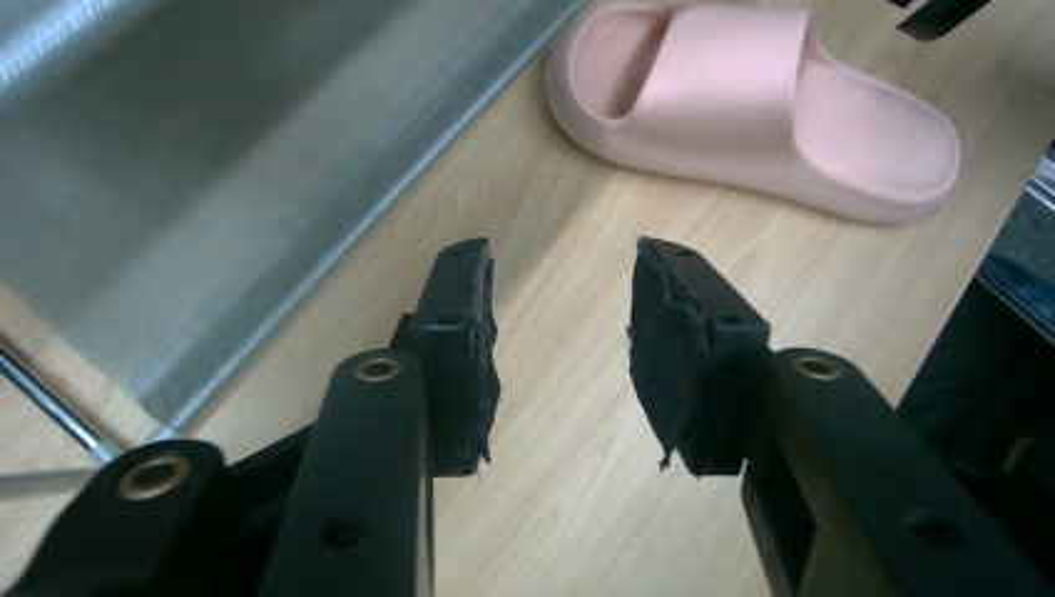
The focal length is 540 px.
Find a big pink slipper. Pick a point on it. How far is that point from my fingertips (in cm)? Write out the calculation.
Where the fingertips would meet: at (551, 275), depth ≈ 10.8 cm
Big pink slipper: at (700, 93), depth ≈ 28.2 cm
Ahead = object depth - fingertip depth = 28.2 - 10.8 = 17.4 cm
Right of the fingertips ≈ 8.6 cm
Down from the fingertips ≈ -10.3 cm
Straight-line distance = √(ahead² + right² + down²) = √(17.4² + 8.6² + (-10.3)²) = 22.0 cm
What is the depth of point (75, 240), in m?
0.296
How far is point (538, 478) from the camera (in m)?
0.292
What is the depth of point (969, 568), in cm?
4.6
